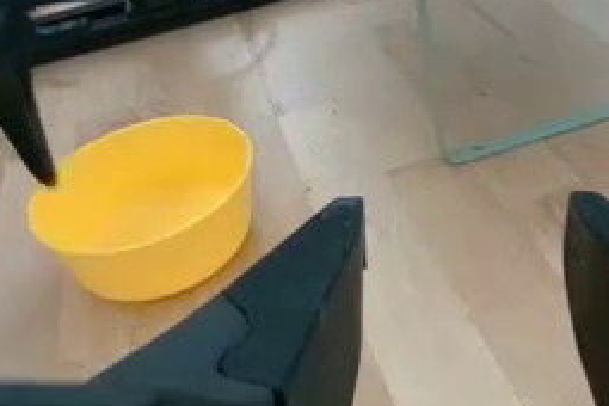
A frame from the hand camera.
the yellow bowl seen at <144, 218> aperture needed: 111 mm
